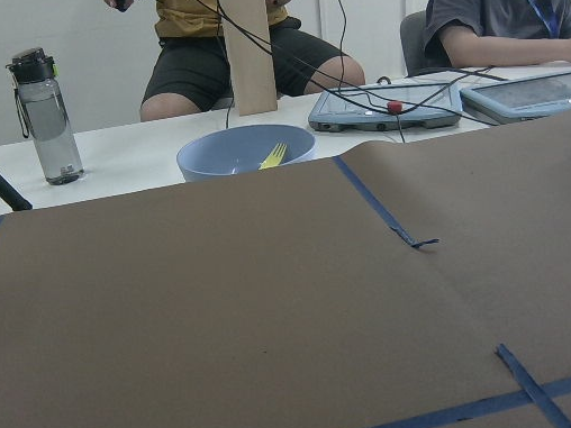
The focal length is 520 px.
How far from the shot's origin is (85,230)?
54.1 cm

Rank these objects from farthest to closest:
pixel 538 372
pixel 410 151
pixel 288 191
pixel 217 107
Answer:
pixel 217 107, pixel 410 151, pixel 288 191, pixel 538 372

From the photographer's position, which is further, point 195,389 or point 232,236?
point 232,236

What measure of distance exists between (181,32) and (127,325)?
129.4cm

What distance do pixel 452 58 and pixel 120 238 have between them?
46.29 inches

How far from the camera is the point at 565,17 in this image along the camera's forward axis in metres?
1.507

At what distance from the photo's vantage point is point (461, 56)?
1382mm

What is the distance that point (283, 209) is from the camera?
53.5 centimetres

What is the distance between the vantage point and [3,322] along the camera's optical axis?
41.3 cm

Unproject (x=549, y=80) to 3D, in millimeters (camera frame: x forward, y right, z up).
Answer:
(1088, 547, 278)

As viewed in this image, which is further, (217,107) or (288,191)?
(217,107)

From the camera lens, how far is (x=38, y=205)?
0.861m

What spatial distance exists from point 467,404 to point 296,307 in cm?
13.8

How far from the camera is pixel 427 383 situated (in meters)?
0.316

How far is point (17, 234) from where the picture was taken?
21.62 inches

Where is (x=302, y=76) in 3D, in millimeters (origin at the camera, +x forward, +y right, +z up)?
(1431, 48, 377)

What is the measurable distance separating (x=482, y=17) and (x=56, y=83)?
3.716 ft

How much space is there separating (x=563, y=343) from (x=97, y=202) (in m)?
0.485

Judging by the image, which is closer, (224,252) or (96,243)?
(224,252)

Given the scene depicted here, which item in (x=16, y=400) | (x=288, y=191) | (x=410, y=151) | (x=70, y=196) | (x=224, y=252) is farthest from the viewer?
(x=70, y=196)

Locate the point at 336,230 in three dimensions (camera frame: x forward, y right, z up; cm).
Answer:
(48.7, 4.7, -1.6)

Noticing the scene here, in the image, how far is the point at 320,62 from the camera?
4.607ft

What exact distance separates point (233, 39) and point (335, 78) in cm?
35.0
